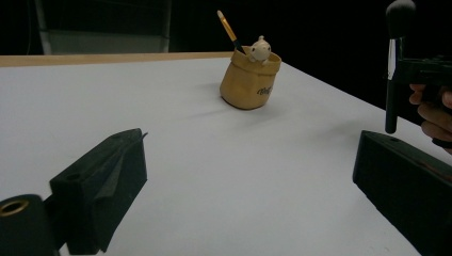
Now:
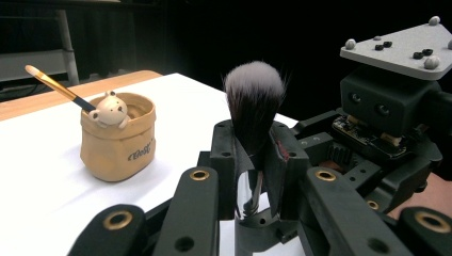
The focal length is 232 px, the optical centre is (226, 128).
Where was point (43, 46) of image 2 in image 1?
[148, 31]
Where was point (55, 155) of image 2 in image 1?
[198, 86]
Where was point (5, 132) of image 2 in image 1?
[164, 67]
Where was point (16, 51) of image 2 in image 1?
[129, 33]
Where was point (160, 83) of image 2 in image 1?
hidden
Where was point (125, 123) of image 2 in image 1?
[266, 62]
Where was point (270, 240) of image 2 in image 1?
moved
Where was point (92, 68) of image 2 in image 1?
hidden
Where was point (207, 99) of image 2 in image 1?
[300, 79]
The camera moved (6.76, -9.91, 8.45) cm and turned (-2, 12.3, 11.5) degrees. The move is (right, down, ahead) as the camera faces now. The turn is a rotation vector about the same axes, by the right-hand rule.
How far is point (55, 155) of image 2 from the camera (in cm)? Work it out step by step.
Match in image 1: (198, 86)
Lens distortion: small
Corrected for the turn = (198, 86) rotated by (2, -12.3, -11.5) degrees = (136, 87)
Parallax in x = 136 - 55 = 81 px
Pixels from centre = 136 - 226 = -90 px
Depth = (focal length * move right - pixels from centre * move ahead) / parallax = (232 * 6.76 - (-90) * 8.45) / 81 = (1568.32 - (-760.5)) / 81 = 2328.82 / 81 = 28.8 cm
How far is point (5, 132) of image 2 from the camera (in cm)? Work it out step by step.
Match in image 1: (164, 67)
Lens distortion: small
Corrected for the turn = (164, 67) rotated by (2, -12.3, -11.5) degrees = (92, 73)
Parallax in x = 92 - 5 = 87 px
Pixels from centre = 92 - 226 = -134 px
Depth = (focal length * move right - pixels from centre * move ahead) / parallax = (232 * 6.76 - (-134) * 8.45) / 87 = (1568.32 - (-1132.3)) / 87 = 2700.62 / 87 = 31.0 cm
